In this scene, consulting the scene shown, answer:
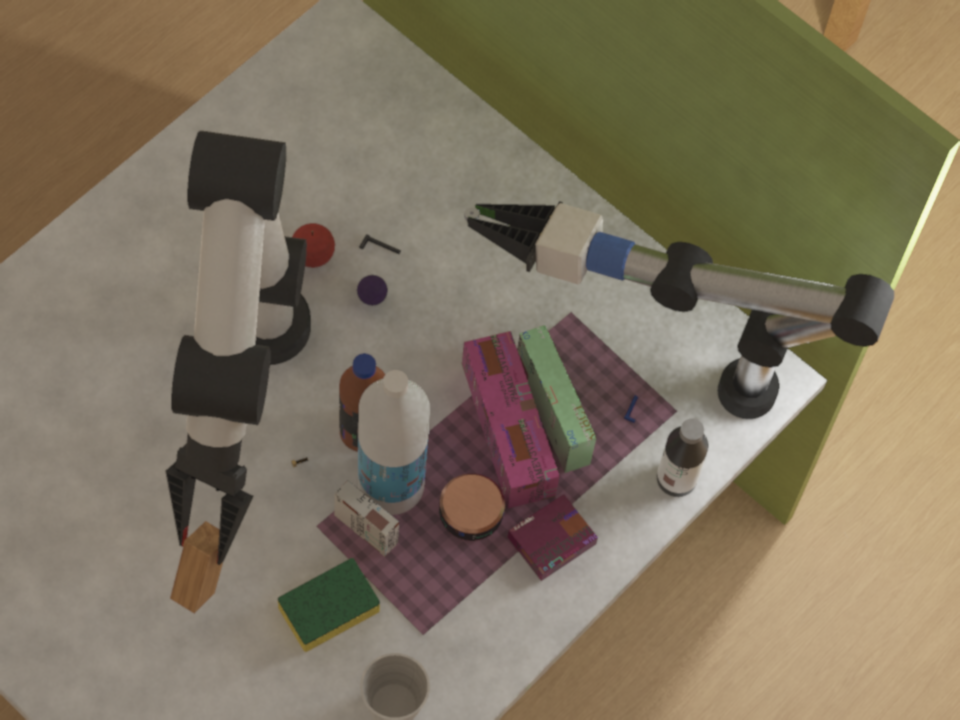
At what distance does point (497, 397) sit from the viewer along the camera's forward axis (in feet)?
10.111

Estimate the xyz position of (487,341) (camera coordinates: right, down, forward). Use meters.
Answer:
(0.010, -0.025, 3.118)

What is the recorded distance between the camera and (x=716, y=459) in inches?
123.44

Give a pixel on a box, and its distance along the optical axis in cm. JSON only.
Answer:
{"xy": [366, 518], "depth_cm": 298.9}

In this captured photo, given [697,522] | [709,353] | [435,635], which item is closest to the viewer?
[435,635]

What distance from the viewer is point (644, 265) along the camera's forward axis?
9.764 ft

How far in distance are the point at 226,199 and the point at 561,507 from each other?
0.713 metres

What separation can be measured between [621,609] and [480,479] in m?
0.695

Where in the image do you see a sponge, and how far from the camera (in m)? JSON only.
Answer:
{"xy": [328, 604], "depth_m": 2.977}

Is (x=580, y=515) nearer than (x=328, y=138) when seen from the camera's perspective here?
Yes

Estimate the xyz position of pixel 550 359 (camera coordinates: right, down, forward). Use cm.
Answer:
(9.3, -0.1, 309.0)

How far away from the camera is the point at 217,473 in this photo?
8.832 feet

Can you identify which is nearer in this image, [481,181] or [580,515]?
[580,515]

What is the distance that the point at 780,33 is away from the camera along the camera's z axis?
282.4 centimetres

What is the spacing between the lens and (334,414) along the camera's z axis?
3135mm

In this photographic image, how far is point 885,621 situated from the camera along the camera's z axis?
3692mm

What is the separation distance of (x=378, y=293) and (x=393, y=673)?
0.541m

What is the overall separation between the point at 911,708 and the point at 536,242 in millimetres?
1102

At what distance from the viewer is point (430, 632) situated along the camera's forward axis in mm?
3004
